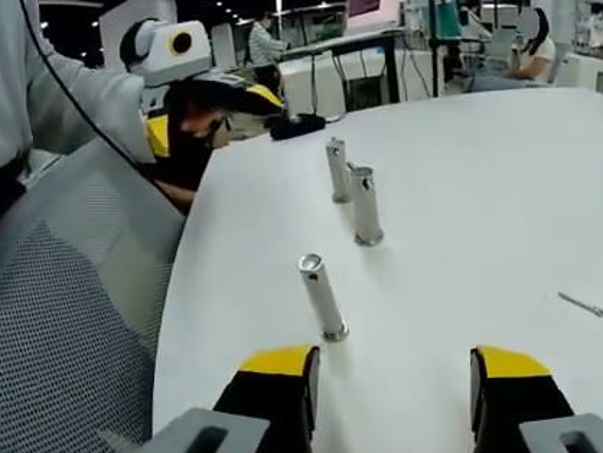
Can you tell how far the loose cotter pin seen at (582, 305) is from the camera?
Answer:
The camera is 5.3 inches from the loose cotter pin seen at (582, 305).
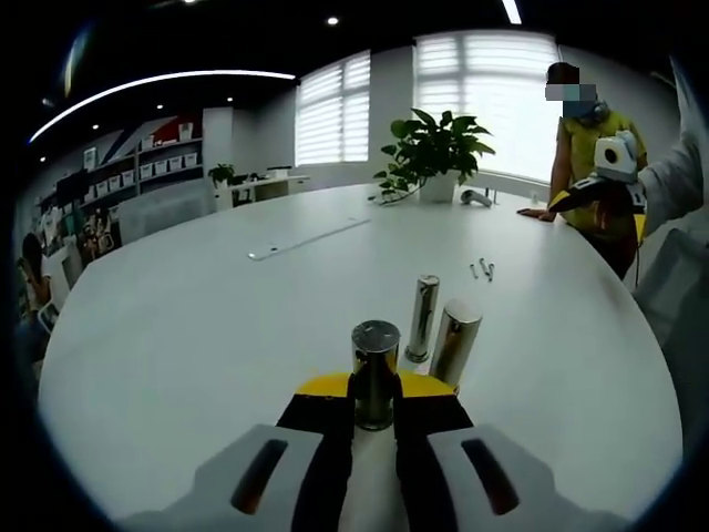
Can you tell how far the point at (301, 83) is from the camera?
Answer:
The camera is 120.8 inches from the point at (301, 83).
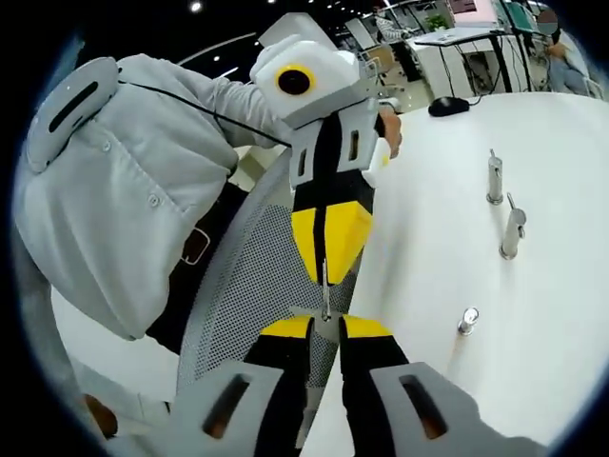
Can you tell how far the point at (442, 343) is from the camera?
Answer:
The camera is 5.9 inches from the point at (442, 343).
